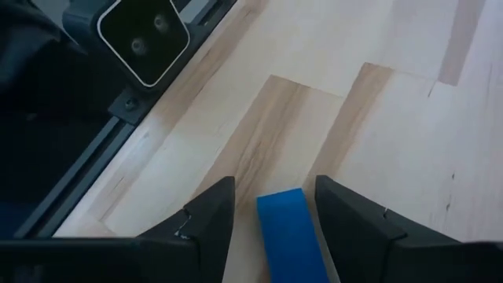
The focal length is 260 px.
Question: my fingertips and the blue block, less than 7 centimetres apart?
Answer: Yes

